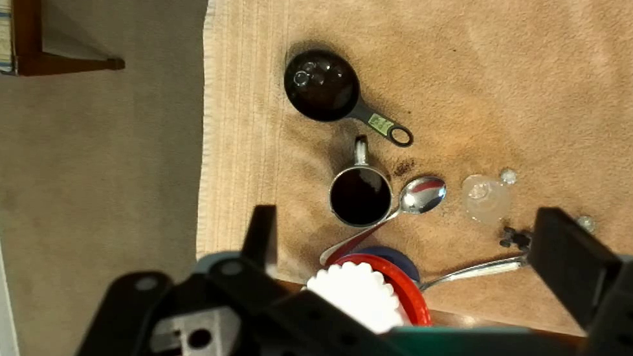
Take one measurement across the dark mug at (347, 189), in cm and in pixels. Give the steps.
True size ≈ 6.7 cm
Opposite edges: (329, 199), (381, 172)
Apparent size = √((381 − 329)² + (199 − 172)²) = 59 px
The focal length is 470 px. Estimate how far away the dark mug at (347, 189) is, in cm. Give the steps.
Distance from the camera = focal length × true size ÷ apparent size = 470 × 6.7 ÷ 59 = 53.4 cm
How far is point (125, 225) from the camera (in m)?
1.59
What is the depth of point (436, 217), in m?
0.61
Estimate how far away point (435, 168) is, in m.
0.60
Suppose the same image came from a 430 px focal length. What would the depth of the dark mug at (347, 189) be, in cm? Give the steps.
Distance from the camera = focal length × true size ÷ apparent size = 430 × 6.7 ÷ 59 = 48.8 cm
